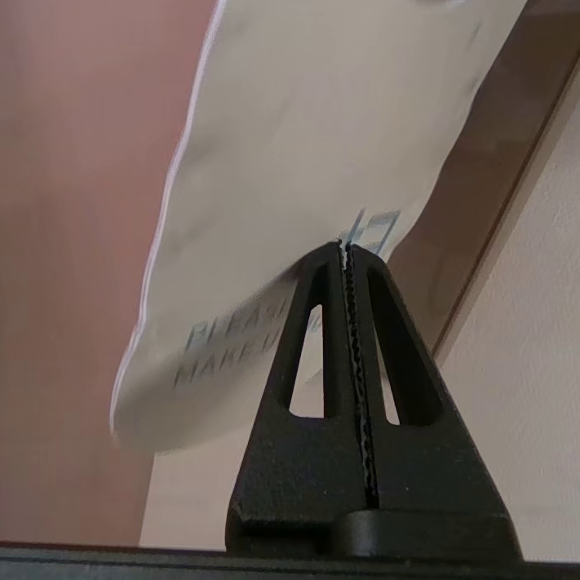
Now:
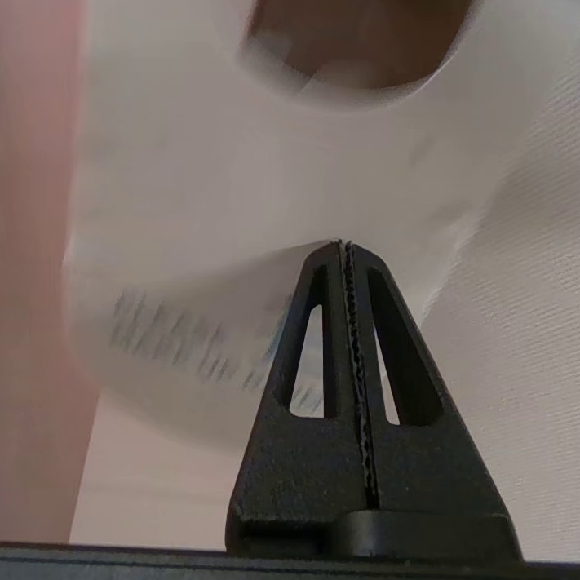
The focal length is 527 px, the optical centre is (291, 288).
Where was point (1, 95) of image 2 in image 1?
[29, 108]
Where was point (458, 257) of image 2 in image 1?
[553, 177]
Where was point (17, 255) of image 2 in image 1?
[53, 269]
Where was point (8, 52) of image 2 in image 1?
[36, 65]
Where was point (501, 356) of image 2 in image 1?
out of view
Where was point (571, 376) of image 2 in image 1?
out of view
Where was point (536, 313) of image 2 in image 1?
out of view
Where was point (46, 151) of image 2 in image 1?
[79, 158]
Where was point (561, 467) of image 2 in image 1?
out of view
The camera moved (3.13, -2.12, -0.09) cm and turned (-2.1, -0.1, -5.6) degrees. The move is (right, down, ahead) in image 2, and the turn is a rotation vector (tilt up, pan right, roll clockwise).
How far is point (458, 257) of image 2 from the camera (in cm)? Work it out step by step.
Same point in image 1: (553, 177)
Lens distortion: small
With the camera's turn undone = (553, 177) rotated by (2.1, 0.1, 5.6) degrees = (567, 183)
Shift in x = 567 - 458 = 109 px
Pixels from centre = 567 - 291 = 276 px
Depth = (focal length * move right - pixels from centre * move ahead) / shift = (527 * 3.13 - 276 * (-0.09)) / 109 = (1649.51 - (-24.84)) / 109 = 1674.35 / 109 = 15.4 cm
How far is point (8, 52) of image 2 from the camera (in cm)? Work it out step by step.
Same point in image 1: (36, 65)
Lens distortion: small
With the camera's turn undone = (36, 65) rotated by (2.1, 0.1, 5.6) degrees = (57, 18)
Shift in x = 57 - 8 = 49 px
Pixels from centre = 57 - 291 = -234 px
Depth = (focal length * move right - pixels from centre * move ahead) / shift = (527 * 3.13 - (-234) * (-0.09)) / 49 = (1649.51 - 21.06) / 49 = 1628.45 / 49 = 33.2 cm
